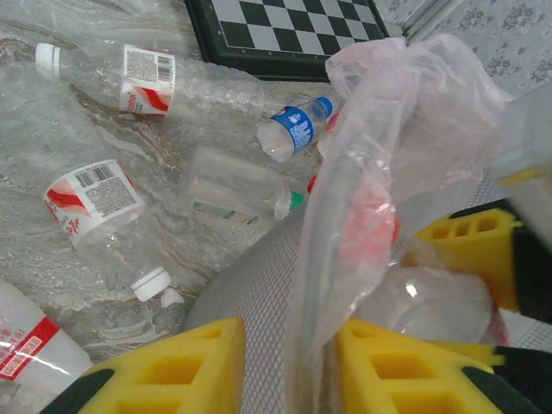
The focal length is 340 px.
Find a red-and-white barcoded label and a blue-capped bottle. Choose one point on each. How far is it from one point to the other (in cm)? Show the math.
Red-and-white barcoded label: pixel (148, 82), depth ≈ 33.2 cm
Blue-capped bottle: pixel (297, 124), depth ≈ 40.4 cm
Offset across the image ≈ 15.3 cm
Depth offset = 40.4 − 33.2 = 7.2 cm
Distance = √(offset across the image² + depth offset²) = √(15.3² + 7.2²) = 16.9 cm
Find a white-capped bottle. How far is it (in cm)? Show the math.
Location: (129, 78)
Opposite edges: (142, 113), (155, 51)
Size in the image = √((155 − 142)² + (113 − 51)²) = 63 px
Physical size ≈ 6.3 cm
Depth = focal length × physical size ÷ size in the image = 340 × 6.3 ÷ 63 = 34.0 cm
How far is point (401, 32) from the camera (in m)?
0.76
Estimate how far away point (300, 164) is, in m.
0.47
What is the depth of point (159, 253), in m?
0.34
